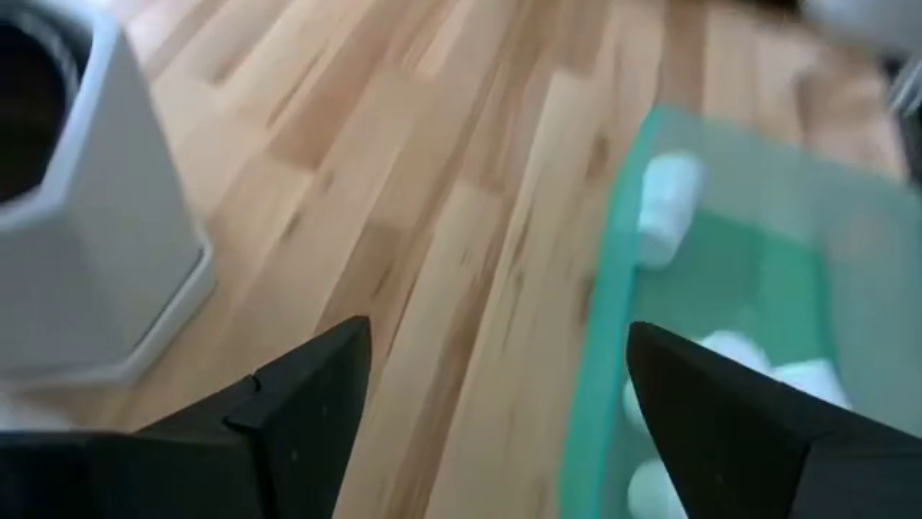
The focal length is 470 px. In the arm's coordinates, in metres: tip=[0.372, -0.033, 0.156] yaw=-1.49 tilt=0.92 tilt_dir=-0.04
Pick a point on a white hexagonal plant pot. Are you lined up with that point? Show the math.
White hexagonal plant pot: pixel (107, 274)
Where the gripper would land if lowered straight down: (437, 459)
Offset right in the picture: about -0.134 m
Offset up in the picture: about 0.046 m
Picture right, in the arm's axes = (cos(yaw), sin(yaw)) = (cos(-1.49), sin(-1.49)) = (0.081, -0.997)
Picture up, in the arm's axes = (-sin(yaw), cos(yaw)) = (0.997, 0.081)
Move = offset right * picture right + offset up * picture up = -0.134 * (0.081, -0.997) + 0.046 * (0.997, 0.081) = (0.035, 0.137) m
Goal = tip + move = (0.372, -0.033) + (0.035, 0.137) = (0.407, 0.104) m
Length of the move = sqrt(0.035^2 + 0.137^2) = 0.141 m
Lined up (within 0.02 m)? 0.141 >= 0.02, so no
